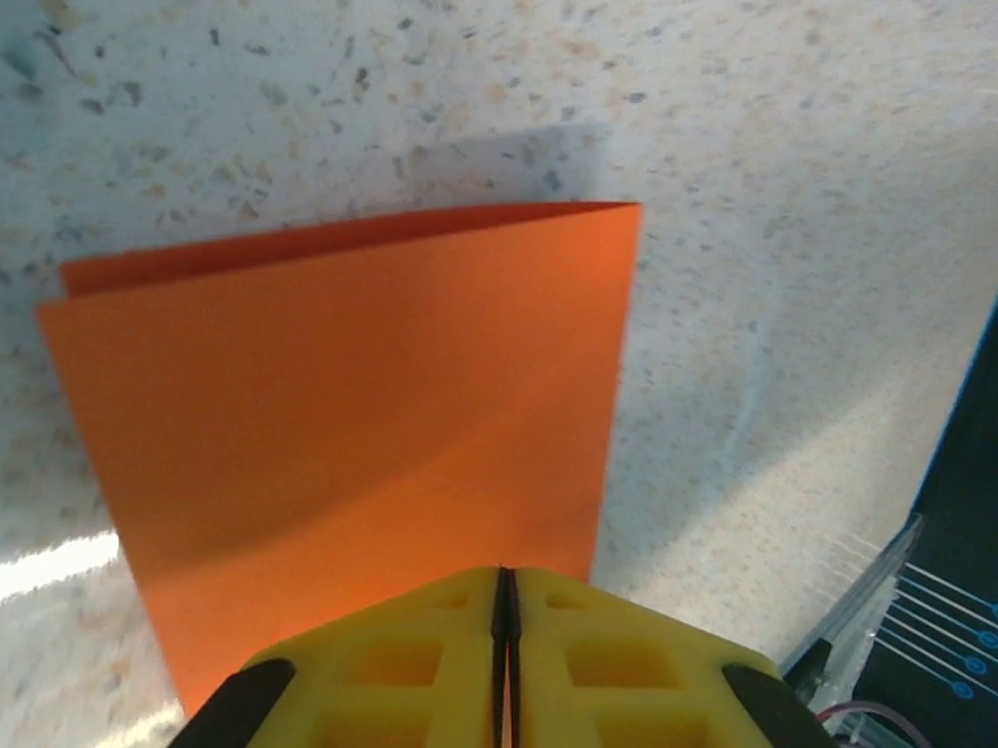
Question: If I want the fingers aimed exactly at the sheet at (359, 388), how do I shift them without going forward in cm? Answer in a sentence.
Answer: I'd say 2.3 cm to the left and 2.8 cm up.

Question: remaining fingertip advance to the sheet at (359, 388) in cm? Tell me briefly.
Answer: Something like 1.5 cm.

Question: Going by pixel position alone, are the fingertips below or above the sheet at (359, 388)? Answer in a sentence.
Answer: In the image, the fingertips are below the sheet at (359, 388).

